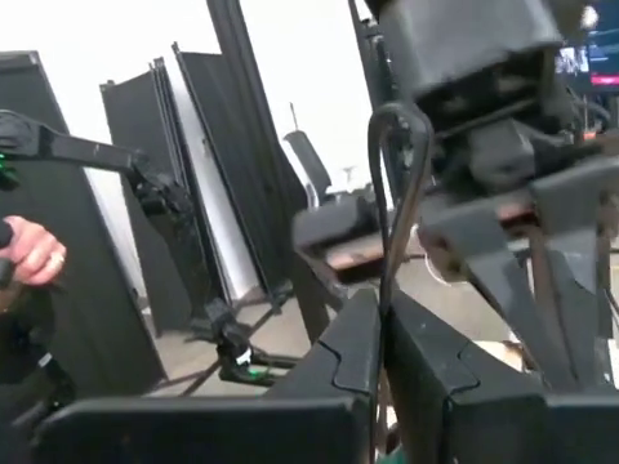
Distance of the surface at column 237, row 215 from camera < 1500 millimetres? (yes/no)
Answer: no
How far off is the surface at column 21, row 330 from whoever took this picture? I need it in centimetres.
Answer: Maybe 135.0 centimetres.
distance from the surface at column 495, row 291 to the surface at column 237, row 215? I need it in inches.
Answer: Estimated: 112.6 inches.
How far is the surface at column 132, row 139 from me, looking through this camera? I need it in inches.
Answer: That's 111.1 inches.
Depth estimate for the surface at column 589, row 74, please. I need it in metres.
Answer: That's 0.965 metres.
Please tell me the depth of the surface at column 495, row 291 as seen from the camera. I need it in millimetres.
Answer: 148 millimetres, roughly.
